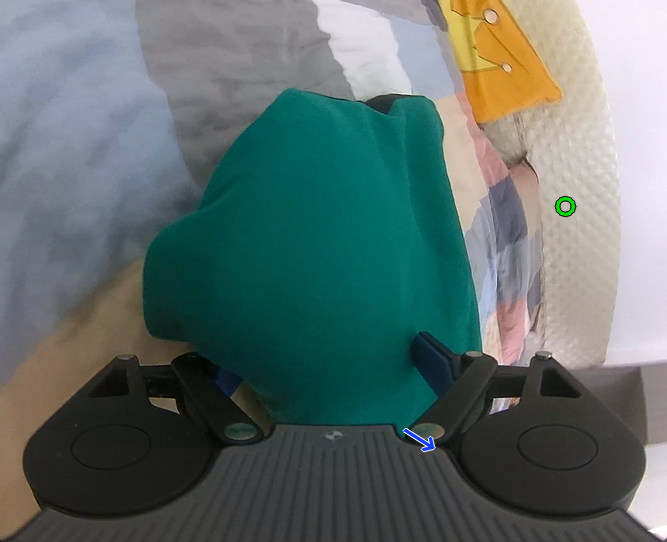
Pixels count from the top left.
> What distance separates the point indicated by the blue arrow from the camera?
0.056 m
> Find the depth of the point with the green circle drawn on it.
0.880 m
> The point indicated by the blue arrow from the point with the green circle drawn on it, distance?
1.174 m
